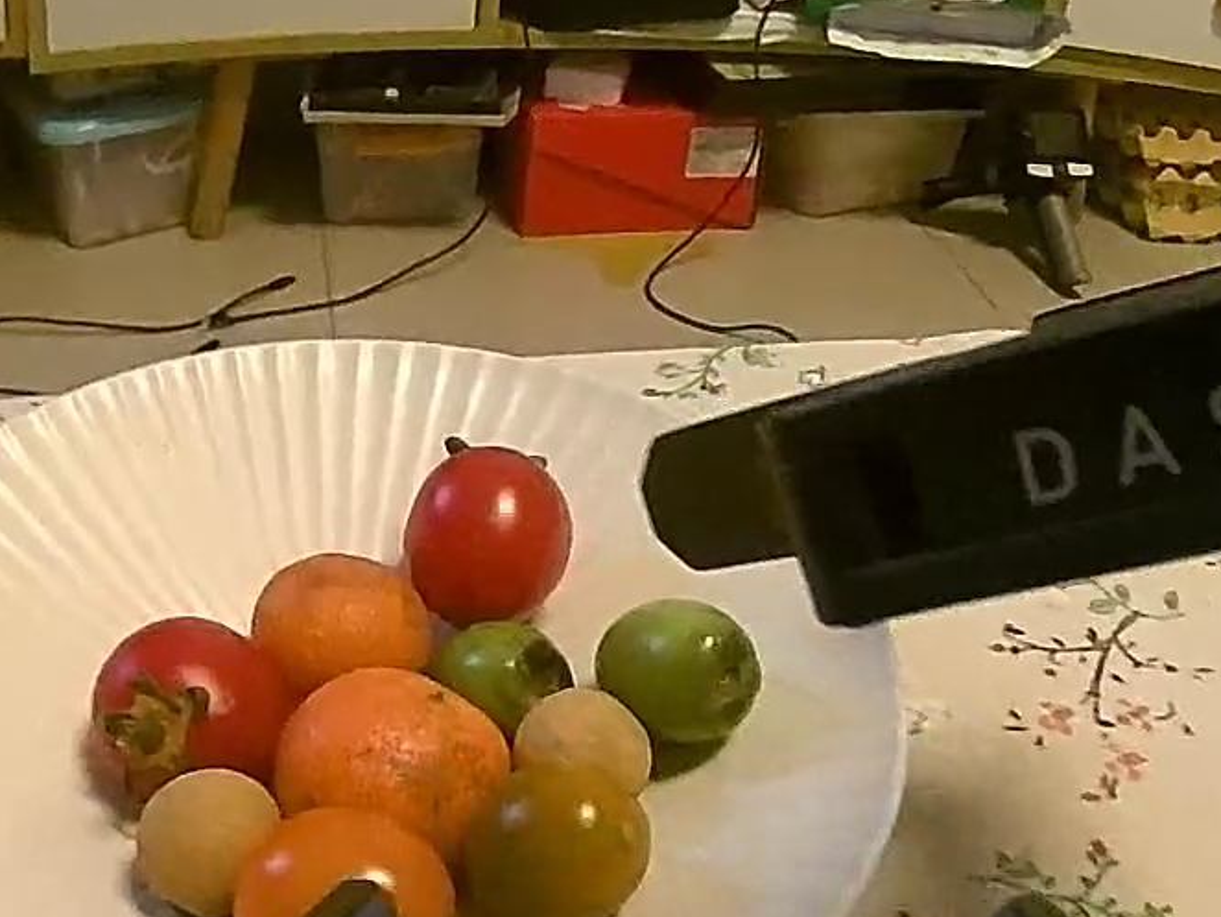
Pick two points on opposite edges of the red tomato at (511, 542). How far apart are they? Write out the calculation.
Real span ≈ 3.4 cm
Opposite edges: (409, 522), (568, 554)
Apparent span = √((568 − 409)² + (554 − 522)²) = 162 px
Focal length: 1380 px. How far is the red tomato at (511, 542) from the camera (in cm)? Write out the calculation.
Distance from the camera = focal length × real span ÷ apparent span = 1380 × 3.4 ÷ 162 = 29.0 cm
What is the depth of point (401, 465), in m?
0.320
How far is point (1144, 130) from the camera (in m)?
1.335
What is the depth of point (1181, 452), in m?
0.115
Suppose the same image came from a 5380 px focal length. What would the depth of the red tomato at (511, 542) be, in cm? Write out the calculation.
Distance from the camera = focal length × real span ÷ apparent span = 5380 × 3.4 ÷ 162 = 112.9 cm
